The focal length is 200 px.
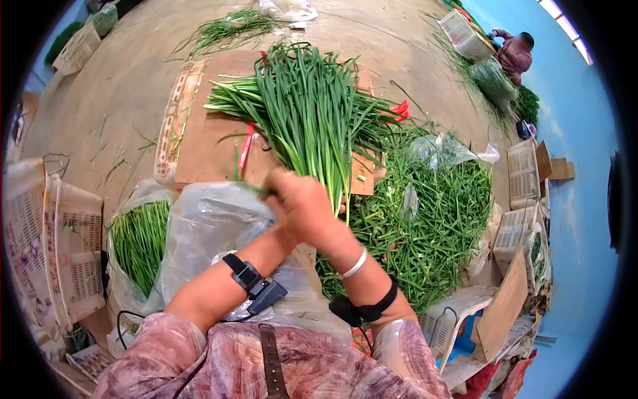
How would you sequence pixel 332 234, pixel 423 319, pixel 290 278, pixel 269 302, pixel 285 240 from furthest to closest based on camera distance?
pixel 423 319 → pixel 290 278 → pixel 285 240 → pixel 269 302 → pixel 332 234

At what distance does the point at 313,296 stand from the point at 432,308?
2.138 feet

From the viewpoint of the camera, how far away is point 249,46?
84.9 centimetres

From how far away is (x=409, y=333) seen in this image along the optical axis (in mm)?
221

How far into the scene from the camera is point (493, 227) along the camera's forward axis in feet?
2.883

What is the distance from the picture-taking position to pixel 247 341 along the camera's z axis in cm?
19.0

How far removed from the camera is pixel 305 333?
0.245 m

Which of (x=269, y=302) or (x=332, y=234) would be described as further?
(x=269, y=302)

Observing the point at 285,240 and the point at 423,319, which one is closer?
the point at 285,240

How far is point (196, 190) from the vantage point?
0.327 meters

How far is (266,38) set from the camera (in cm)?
87.8

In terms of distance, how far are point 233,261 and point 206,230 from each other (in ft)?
0.262

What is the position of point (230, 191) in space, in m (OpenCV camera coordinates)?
(-0.148, -0.019, 0.345)

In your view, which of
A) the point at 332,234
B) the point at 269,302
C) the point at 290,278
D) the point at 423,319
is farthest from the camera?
the point at 423,319

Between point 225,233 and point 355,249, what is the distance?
231 mm

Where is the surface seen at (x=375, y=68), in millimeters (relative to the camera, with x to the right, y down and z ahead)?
(369, -794, 985)

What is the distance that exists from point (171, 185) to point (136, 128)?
782 millimetres

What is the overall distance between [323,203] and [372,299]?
0.532 feet

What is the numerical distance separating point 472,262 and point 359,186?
1.059 m

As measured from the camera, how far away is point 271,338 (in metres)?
0.212

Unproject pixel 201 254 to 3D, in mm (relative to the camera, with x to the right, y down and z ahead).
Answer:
(-195, 92, 310)

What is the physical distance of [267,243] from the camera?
31.5 centimetres

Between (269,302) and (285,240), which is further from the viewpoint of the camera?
(285,240)
